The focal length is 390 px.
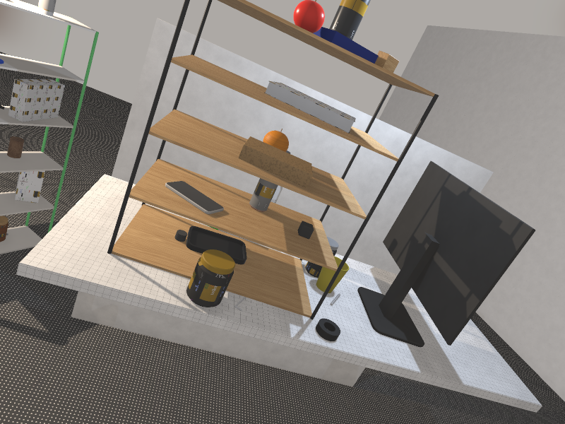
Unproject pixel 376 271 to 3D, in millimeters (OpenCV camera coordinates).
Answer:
(350, 223, 1463)

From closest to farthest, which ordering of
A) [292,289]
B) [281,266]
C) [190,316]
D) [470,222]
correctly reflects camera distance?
[190,316] < [470,222] < [292,289] < [281,266]

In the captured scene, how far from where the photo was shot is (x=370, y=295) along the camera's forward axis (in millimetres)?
1241

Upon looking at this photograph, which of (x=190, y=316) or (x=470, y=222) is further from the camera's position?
(x=470, y=222)

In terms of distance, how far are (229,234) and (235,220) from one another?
0.27 meters

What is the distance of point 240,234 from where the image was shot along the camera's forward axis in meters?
0.90

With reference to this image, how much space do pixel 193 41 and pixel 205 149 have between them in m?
0.62

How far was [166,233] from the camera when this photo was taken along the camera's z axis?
1.07 m

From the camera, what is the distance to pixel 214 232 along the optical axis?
115.8cm

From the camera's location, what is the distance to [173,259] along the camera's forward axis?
970 mm

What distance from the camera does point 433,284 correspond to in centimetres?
103.7

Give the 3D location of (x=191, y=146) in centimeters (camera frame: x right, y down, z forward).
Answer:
(-19.1, -13.8, 82.4)

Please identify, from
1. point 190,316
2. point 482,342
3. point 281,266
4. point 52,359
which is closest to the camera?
point 190,316

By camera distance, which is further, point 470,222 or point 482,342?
point 482,342

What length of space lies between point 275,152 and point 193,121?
24.9 cm

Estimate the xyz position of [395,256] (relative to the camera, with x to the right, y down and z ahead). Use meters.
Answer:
(0.368, 0.143, 1.268)

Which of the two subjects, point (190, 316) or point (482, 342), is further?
point (482, 342)

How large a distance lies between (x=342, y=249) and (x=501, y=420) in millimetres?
1608

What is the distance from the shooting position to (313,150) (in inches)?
58.15

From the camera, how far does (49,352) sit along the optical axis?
1472 mm

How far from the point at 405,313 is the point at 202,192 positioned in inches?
28.82

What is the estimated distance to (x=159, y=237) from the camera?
40.76 inches

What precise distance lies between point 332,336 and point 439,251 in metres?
0.38
